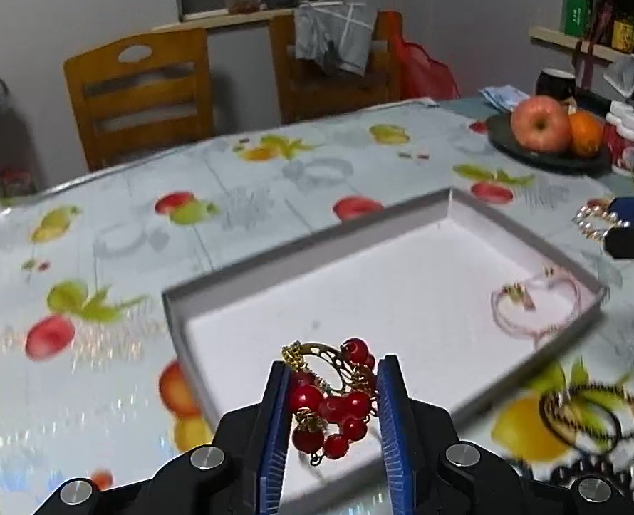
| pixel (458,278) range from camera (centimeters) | 36.7 |
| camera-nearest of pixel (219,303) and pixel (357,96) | pixel (219,303) |
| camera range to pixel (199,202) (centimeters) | 50.5 |
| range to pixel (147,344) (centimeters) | 32.5 |
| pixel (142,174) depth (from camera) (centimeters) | 58.1 |
